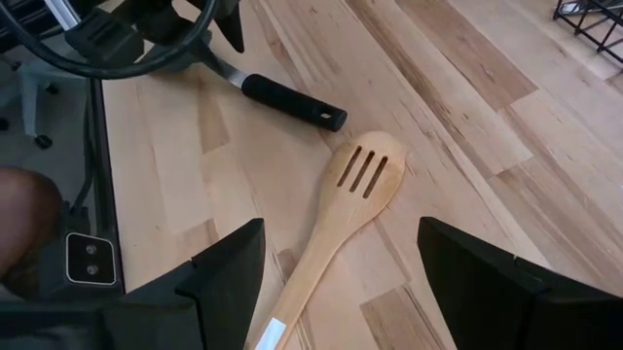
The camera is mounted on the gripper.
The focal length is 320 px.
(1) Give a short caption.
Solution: A robot gripper reaches toward a slotted wooden utensil on a wood-patterned table.
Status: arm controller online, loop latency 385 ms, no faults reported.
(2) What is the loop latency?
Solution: The loop latency is 385 ms.
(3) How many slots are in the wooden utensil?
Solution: Three slots
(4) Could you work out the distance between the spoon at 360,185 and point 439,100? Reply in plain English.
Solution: Around 0.113 meters, point to point.
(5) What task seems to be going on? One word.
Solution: Grasping
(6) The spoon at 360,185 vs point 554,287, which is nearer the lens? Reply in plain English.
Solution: Point 554,287 is nearer the lens.
